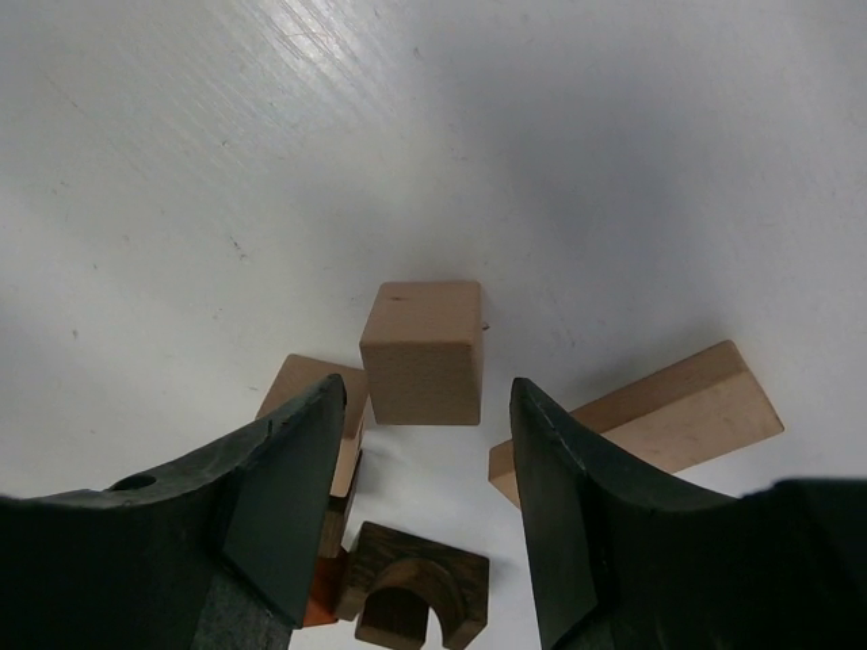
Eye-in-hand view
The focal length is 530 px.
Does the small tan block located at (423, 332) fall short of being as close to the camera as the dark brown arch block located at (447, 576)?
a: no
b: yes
a: no

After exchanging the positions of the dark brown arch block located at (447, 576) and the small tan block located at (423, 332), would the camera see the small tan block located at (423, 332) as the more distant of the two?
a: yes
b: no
a: yes

